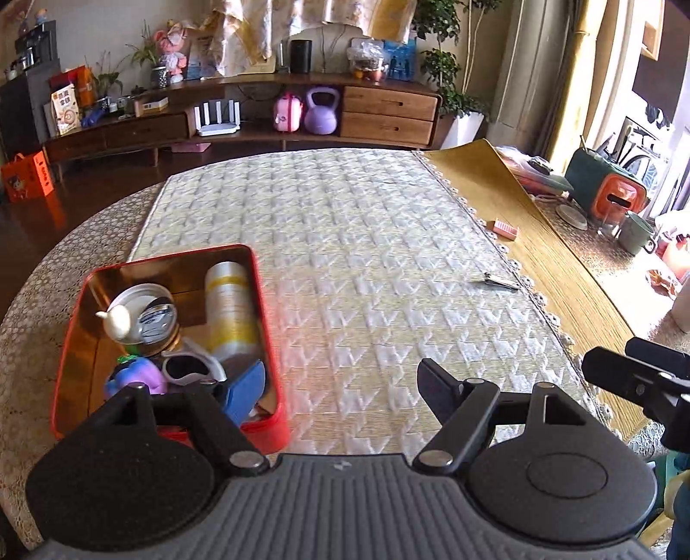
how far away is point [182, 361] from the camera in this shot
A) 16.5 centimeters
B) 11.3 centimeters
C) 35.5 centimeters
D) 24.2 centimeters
D

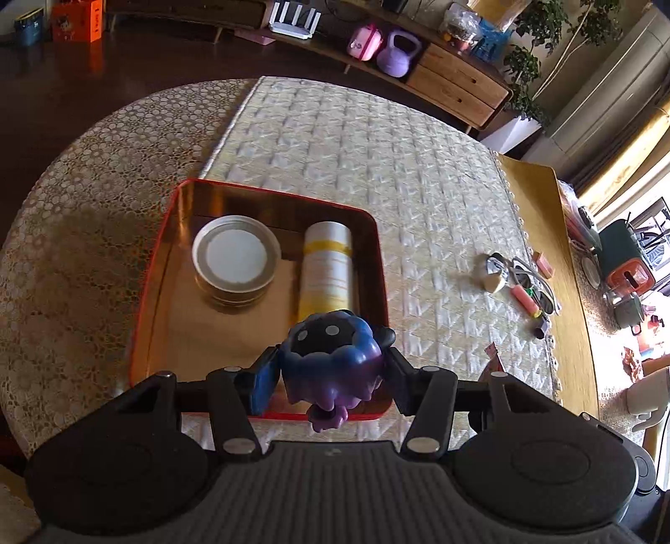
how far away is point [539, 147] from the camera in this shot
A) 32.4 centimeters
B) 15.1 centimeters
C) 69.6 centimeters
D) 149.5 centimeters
D

